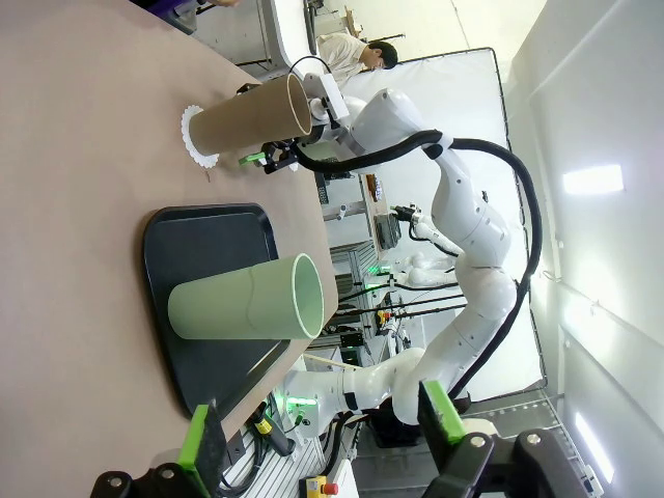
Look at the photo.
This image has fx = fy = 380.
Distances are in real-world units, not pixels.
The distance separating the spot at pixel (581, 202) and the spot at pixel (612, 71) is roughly 1.31 meters.
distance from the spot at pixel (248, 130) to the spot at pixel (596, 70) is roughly 3.13 meters
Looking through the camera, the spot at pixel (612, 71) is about 1.97 meters away.
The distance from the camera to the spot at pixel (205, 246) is 0.48 meters.
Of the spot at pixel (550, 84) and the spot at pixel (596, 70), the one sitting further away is the spot at pixel (550, 84).
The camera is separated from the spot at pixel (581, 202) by 2.90 meters.
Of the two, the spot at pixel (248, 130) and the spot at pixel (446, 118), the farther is the spot at pixel (446, 118).
